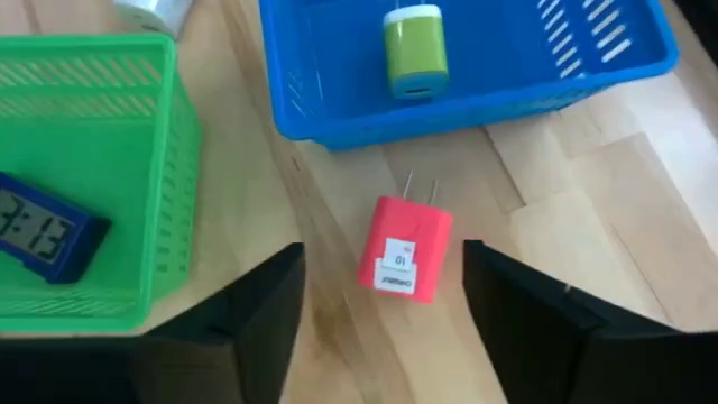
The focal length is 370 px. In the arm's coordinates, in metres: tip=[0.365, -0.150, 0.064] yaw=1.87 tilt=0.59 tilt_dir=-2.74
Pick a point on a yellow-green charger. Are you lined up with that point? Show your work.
Yellow-green charger: pixel (414, 51)
Spot straight below the gripper: (390, 266)
Offset right in the image ≈ 0.012 m
Offset up in the image ≈ 0.098 m
Image right, in the arm's axes = (cos(yaw), sin(yaw)) = (cos(1.87), sin(1.87)) = (-0.295, 0.956)
Image up, in the arm's axes = (-sin(yaw), cos(yaw)) = (-0.956, -0.295)
Move = offset right × image right + offset up × image up = 0.012 × (-0.295, 0.956) + 0.098 × (-0.956, -0.295) = (-0.097, -0.017) m
Goal = tip + move = (0.365, -0.150) + (-0.097, -0.017) = (0.268, -0.167) m
Length of the move = √((-0.097)² + (-0.017)²) = 0.098 m
Lined up (within 0.02 m)? 0.098 ≥ 0.02, so no
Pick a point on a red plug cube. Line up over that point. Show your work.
Red plug cube: pixel (406, 249)
Spot straight below the gripper: (390, 266)
Offset right in the image ≈ 0.006 m
Offset up in the image ≈ 0.006 m
Image right, in the arm's axes = (cos(yaw), sin(yaw)) = (cos(1.87), sin(1.87)) = (-0.295, 0.956)
Image up, in the arm's axes = (-sin(yaw), cos(yaw)) = (-0.956, -0.295)
Move = offset right × image right + offset up × image up = 0.006 × (-0.295, 0.956) + 0.006 × (-0.956, -0.295) = (-0.008, 0.004) m
Goal = tip + move = (0.365, -0.150) + (-0.008, 0.004) = (0.357, -0.146) m
Length of the move = √((-0.008)² + 0.004²) = 0.009 m
Already lined up (within 0.02 m)? 0.009 < 0.02, so yes
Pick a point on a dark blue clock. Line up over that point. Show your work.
Dark blue clock: pixel (46, 233)
Spot straight below the gripper: (390, 266)
Offset right in the image ≈ -0.166 m
Offset up in the image ≈ 0.016 m
Image right, in the arm's axes = (cos(yaw), sin(yaw)) = (cos(1.87), sin(1.87)) = (-0.295, 0.956)
Image up, in the arm's axes = (-sin(yaw), cos(yaw)) = (-0.956, -0.295)
Move = offset right × image right + offset up × image up = -0.166 × (-0.295, 0.956) + 0.016 × (-0.956, -0.295) = (0.034, -0.163) m
Goal = tip + move = (0.365, -0.150) + (0.034, -0.163) = (0.399, -0.313) m
Length of the move = √(0.034² + (-0.163)²) = 0.167 m
Already lined up (within 0.02 m)? 0.167 ≥ 0.02, so no
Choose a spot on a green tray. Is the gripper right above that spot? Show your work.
Green tray: pixel (101, 178)
Spot straight below the gripper: (390, 266)
Offset right in the image ≈ -0.152 m
Offset up in the image ≈ 0.046 m
Image right, in the arm's axes = (cos(yaw), sin(yaw)) = (cos(1.87), sin(1.87)) = (-0.295, 0.956)
Image up, in the arm's axes = (-sin(yaw), cos(yaw)) = (-0.956, -0.295)
Move = offset right × image right + offset up × image up = -0.152 × (-0.295, 0.956) + 0.046 × (-0.956, -0.295) = (0.001, -0.159) m
Goal = tip + move = (0.365, -0.150) + (0.001, -0.159) = (0.366, -0.309) m
Length of the move = √(0.001² + (-0.159)²) = 0.159 m
Lined up (within 0.02 m)? 0.159 ≥ 0.02, so no
